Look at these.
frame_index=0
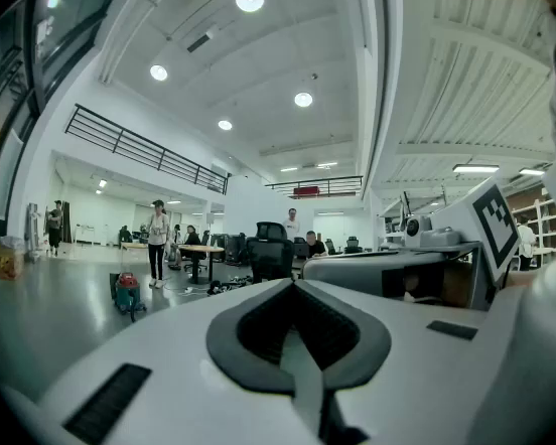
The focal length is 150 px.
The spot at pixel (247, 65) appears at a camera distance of 3.3 m.
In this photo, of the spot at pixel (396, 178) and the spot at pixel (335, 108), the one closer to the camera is the spot at pixel (396, 178).
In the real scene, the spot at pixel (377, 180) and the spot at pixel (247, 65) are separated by 5.1 m, point to point.
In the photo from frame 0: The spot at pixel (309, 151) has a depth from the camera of 7.8 m.
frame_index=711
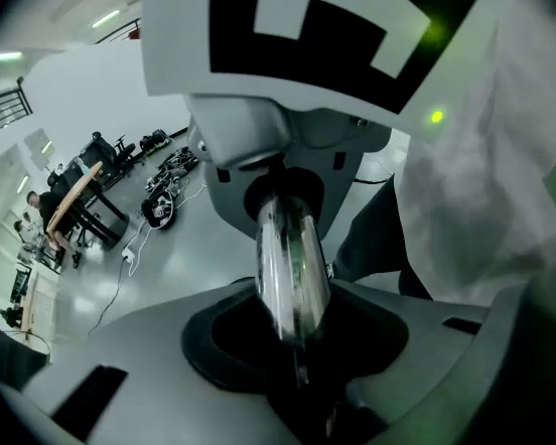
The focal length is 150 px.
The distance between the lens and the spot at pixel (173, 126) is 2.9 m.
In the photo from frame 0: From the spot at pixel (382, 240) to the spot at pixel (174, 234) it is 6.8 m.
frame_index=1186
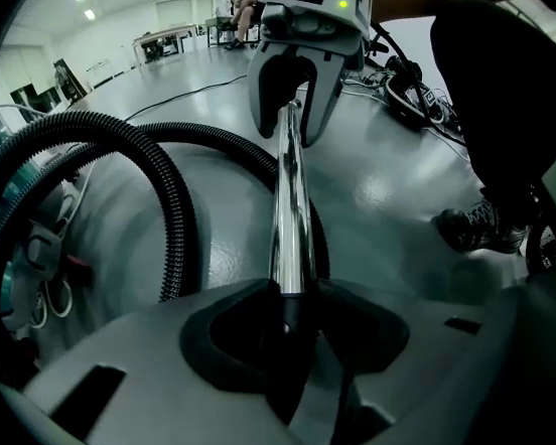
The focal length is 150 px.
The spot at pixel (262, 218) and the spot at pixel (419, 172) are 0.5 m apart.
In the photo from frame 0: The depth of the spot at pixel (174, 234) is 5.4 m.
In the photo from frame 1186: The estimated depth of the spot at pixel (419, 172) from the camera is 0.3 m.
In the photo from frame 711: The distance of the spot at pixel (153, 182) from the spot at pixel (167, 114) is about 2.3 m.
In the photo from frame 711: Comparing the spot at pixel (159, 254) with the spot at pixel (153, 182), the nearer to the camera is the spot at pixel (159, 254).
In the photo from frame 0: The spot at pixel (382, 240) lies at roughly 3.1 m from the camera.
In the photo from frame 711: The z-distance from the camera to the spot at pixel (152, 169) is 2.3 m.
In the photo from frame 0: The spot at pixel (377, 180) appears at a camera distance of 3.0 m.
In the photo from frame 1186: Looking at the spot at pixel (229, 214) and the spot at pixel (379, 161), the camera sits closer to the spot at pixel (229, 214).
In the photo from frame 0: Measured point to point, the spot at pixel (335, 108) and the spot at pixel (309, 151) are 3.2 m apart.
